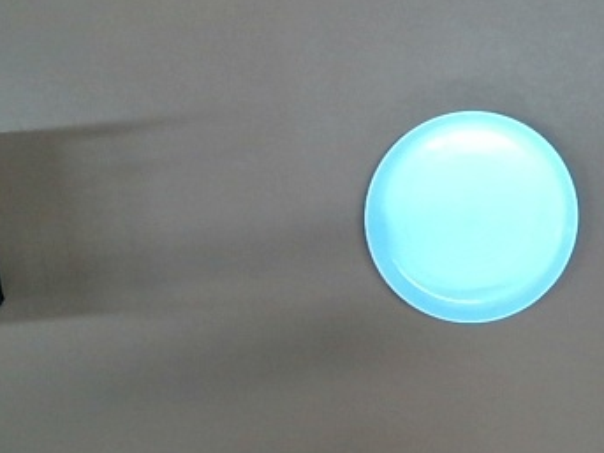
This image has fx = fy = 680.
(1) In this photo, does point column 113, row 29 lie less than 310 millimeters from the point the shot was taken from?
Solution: No.
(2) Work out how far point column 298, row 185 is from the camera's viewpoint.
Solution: 622 millimeters.
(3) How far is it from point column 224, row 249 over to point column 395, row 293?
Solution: 161 millimeters.
